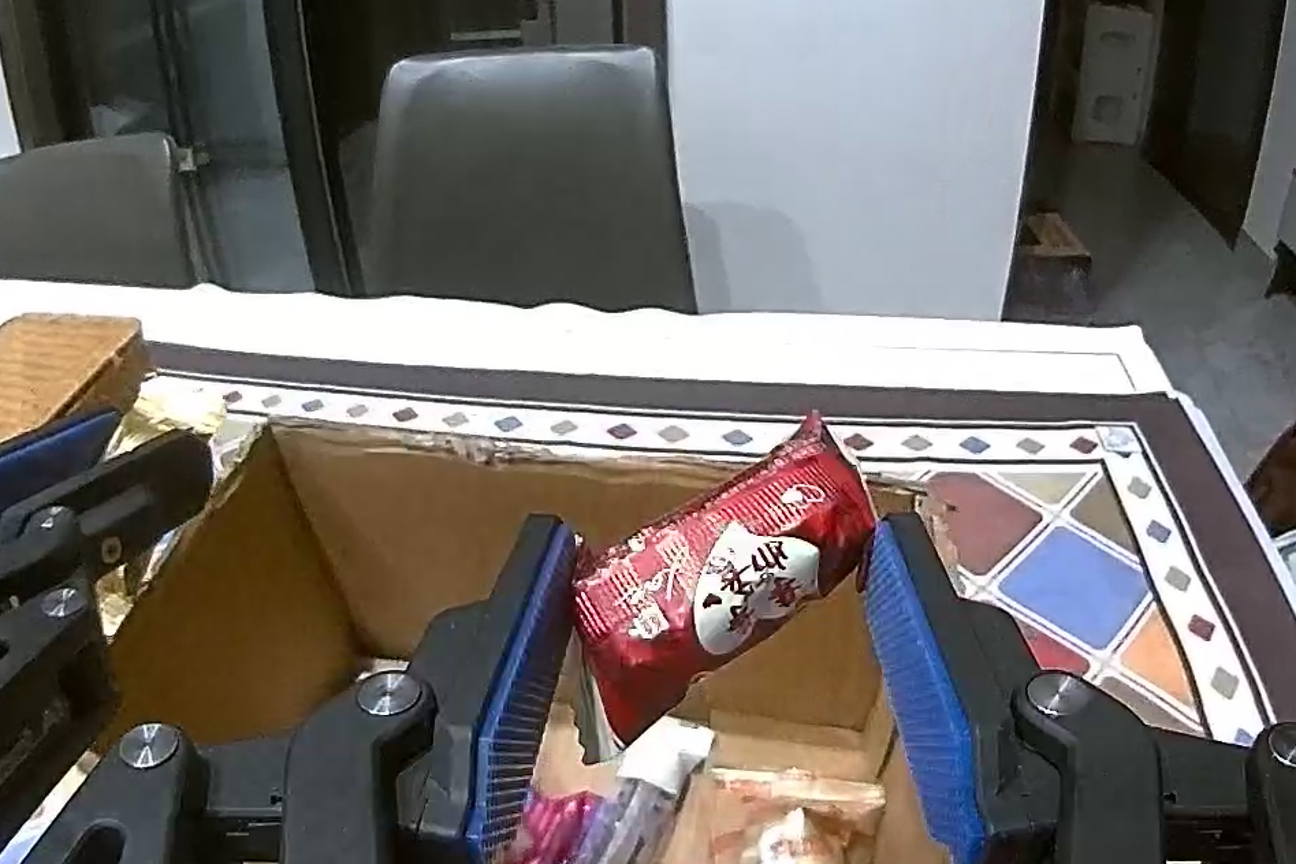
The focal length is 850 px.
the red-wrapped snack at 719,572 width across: 0.022 m
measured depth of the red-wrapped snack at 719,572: 0.114 m
